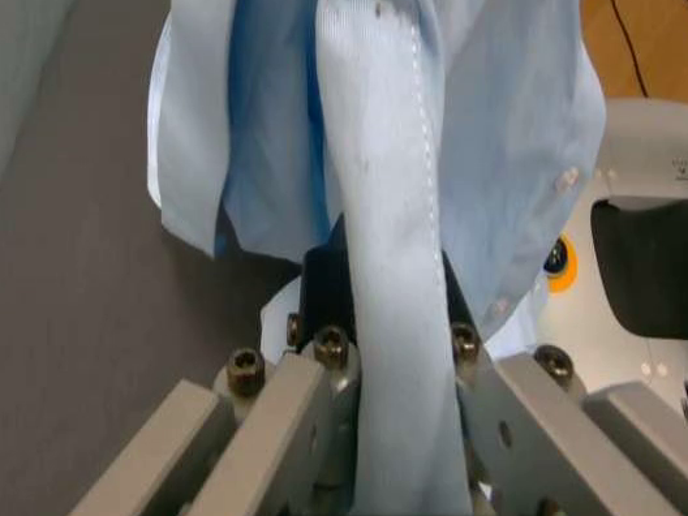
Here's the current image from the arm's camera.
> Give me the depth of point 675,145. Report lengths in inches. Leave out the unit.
26.2
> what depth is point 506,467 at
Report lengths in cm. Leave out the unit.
8.7
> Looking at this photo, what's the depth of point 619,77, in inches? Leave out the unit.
40.8
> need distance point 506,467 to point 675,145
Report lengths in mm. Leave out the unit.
768
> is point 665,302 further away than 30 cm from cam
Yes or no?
Yes
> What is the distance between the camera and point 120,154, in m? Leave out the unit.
0.482
